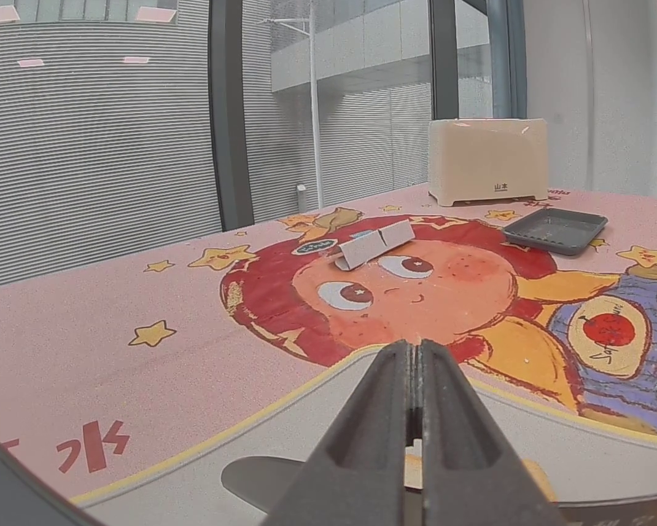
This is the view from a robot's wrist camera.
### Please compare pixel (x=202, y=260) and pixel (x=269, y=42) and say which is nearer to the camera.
pixel (x=202, y=260)

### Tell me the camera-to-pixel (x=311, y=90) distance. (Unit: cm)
roughly 126.5 centimeters

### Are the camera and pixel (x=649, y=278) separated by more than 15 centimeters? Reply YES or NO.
YES

